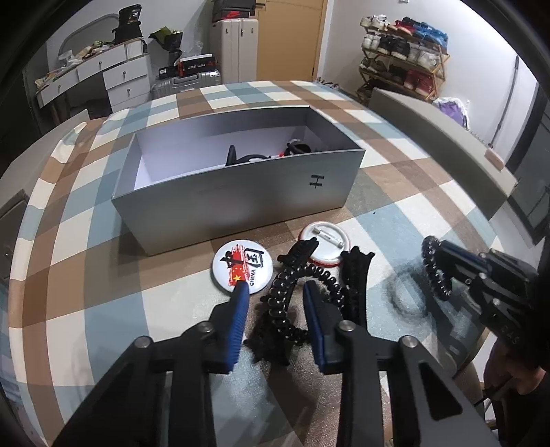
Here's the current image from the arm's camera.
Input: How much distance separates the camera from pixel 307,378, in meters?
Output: approximately 0.11 m
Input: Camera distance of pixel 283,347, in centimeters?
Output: approximately 11 cm
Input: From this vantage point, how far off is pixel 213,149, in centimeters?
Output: approximately 20 cm
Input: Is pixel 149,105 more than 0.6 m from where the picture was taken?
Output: no
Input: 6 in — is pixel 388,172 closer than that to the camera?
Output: no
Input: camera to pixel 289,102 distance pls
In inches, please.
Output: approximately 14 in
